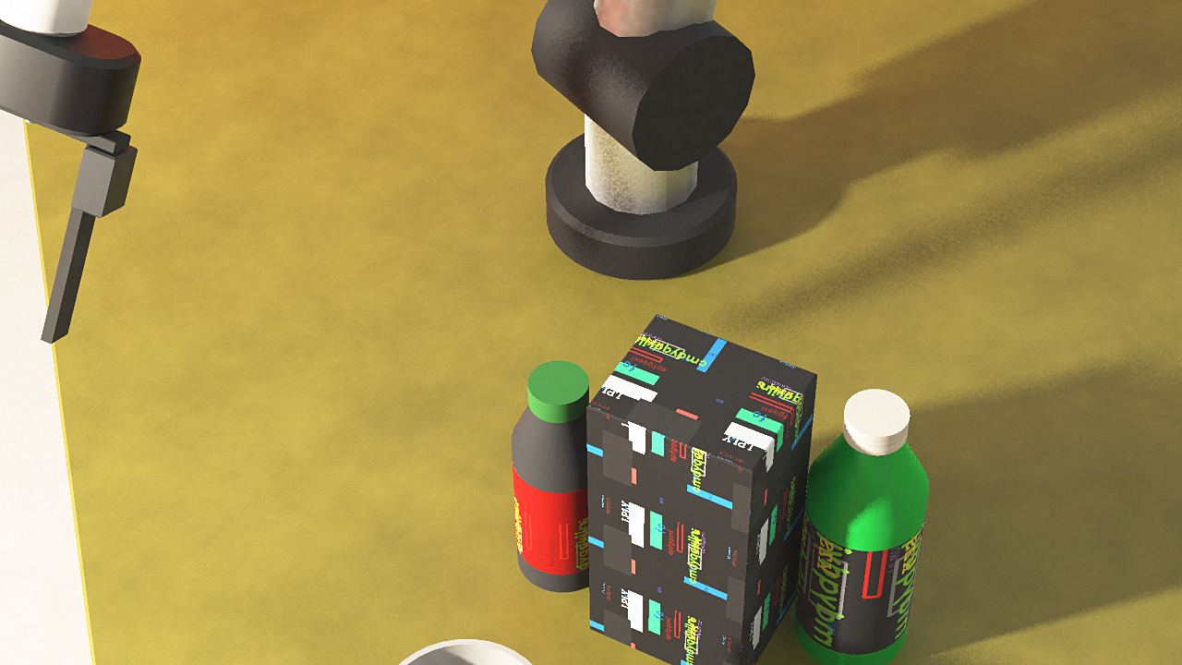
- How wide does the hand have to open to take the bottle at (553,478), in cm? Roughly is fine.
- 4 cm
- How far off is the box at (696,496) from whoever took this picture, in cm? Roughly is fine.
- The camera is 97 cm from the box at (696,496).
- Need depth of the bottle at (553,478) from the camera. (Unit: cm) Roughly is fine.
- Somewhere near 104 cm.
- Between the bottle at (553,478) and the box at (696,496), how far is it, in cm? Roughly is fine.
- That's roughly 10 cm.
